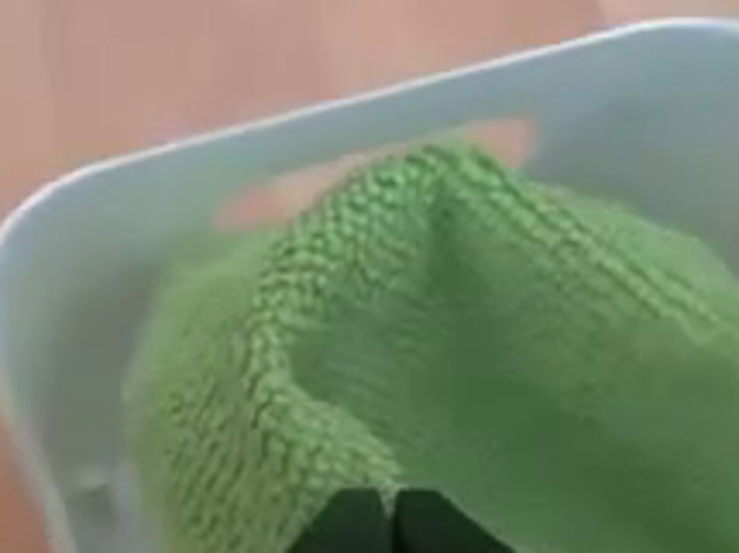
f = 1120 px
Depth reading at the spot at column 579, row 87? 17.7 centimetres or so.
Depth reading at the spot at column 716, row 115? 17.3 centimetres or so.
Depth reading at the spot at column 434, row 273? 13.7 centimetres or so.
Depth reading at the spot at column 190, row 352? 13.1 centimetres or so.
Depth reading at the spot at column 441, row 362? 14.2 centimetres or so.
